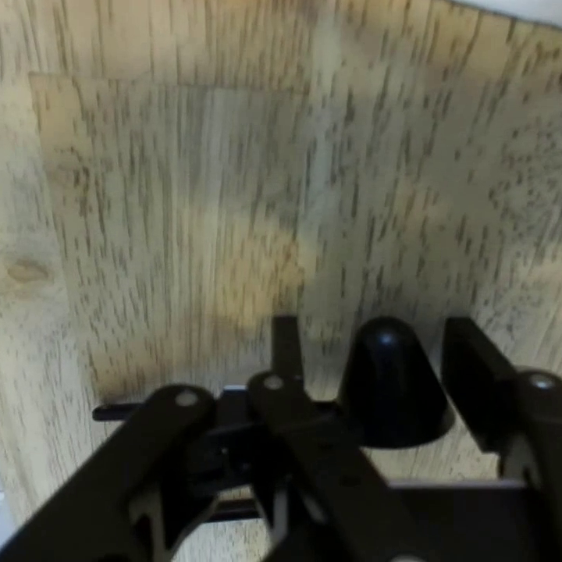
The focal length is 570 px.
Which side of the black cone do I nudge, right or left, so it ends up farther from the middle of the image?
=> Left.
If arms enter from the left and right edges of the photo and the nearer arm always does the grasp, should the right arm take the black cone?
=> Yes.
